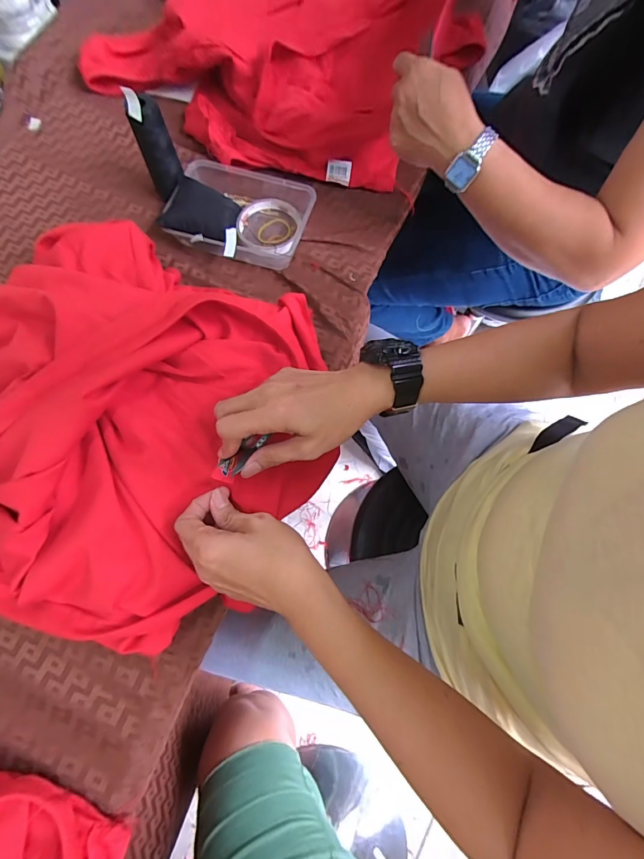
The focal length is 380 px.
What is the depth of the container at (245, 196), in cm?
49.4
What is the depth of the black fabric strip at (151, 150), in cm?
46.5
